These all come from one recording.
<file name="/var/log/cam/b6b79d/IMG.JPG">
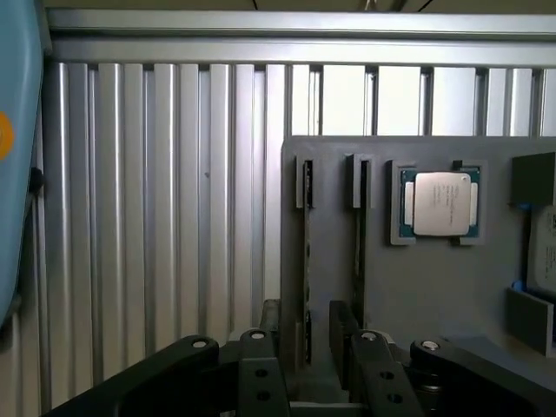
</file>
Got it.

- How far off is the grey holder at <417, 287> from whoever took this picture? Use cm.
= 24.3
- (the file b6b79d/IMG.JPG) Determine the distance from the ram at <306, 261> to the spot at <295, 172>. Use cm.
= 6.3
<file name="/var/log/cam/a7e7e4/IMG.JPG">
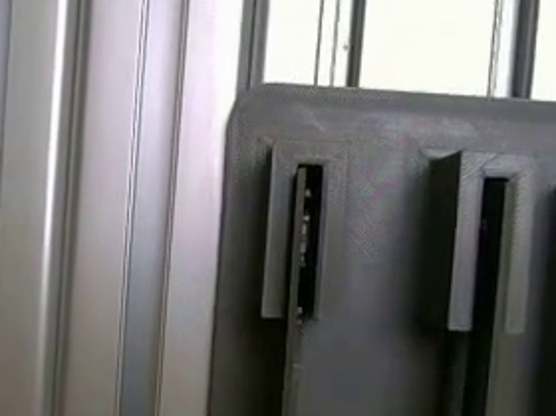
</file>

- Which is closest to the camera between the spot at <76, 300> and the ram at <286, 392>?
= ram at <286, 392>
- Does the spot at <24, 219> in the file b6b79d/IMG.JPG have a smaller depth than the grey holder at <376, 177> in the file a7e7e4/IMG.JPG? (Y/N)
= N
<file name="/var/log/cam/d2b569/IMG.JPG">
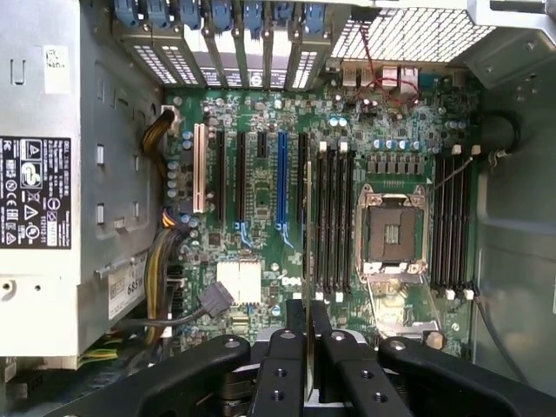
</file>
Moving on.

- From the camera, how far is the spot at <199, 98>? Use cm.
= 34.4
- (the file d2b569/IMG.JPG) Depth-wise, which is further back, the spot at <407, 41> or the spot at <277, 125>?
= spot at <277, 125>
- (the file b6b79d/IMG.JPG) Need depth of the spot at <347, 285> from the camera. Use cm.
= 24.4
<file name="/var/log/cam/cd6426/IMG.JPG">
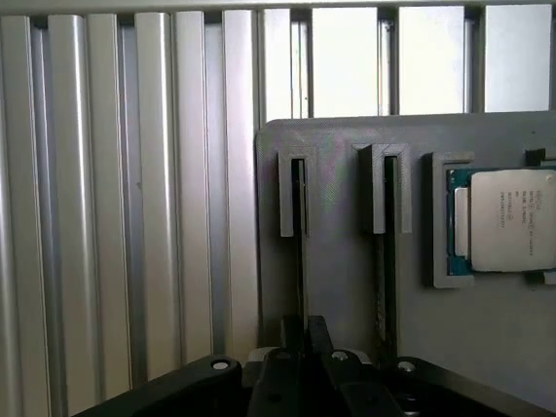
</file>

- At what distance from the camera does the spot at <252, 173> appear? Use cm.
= 17.8
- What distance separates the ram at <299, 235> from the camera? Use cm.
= 15.6
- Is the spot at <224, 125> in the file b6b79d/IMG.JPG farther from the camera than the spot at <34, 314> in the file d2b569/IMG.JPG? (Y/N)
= Y
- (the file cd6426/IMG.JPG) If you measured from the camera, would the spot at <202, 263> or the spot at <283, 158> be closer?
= spot at <283, 158>
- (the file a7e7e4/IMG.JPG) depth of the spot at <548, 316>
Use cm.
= 17.6
